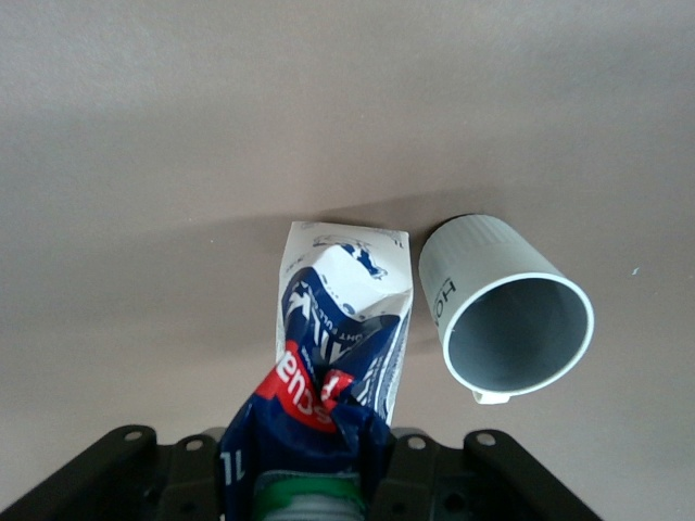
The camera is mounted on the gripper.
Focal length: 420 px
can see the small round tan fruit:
No
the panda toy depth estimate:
Not in this picture
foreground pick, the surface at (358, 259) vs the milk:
The milk
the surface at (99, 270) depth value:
12.1 inches
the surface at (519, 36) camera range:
9.7 inches
